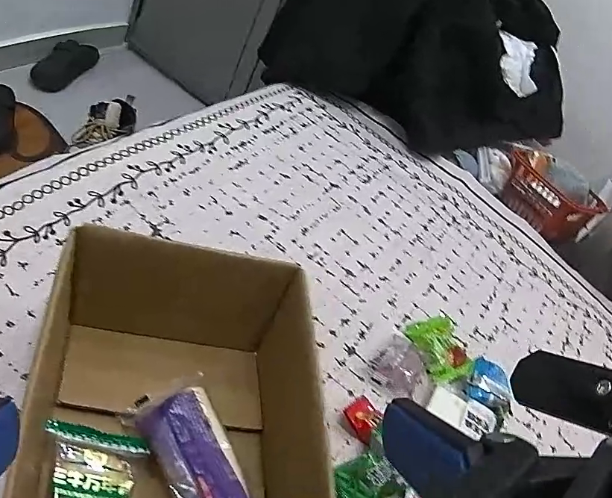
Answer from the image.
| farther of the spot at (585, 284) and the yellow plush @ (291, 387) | Not found |
